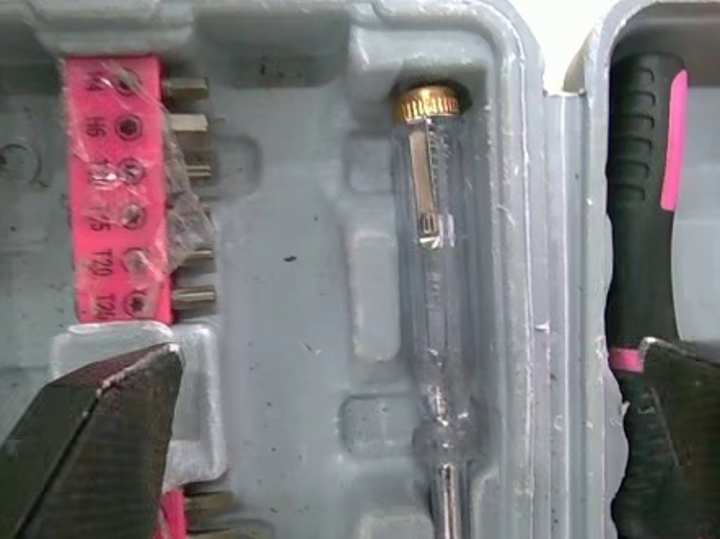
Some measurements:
What's the camera depth reading for the pink bit strip? Roughly is fine. Don't use digits.
=> eleven centimetres
Tell me the actual length of the pink bit strip. Roughly is fine. Don't use digits.
=> five centimetres
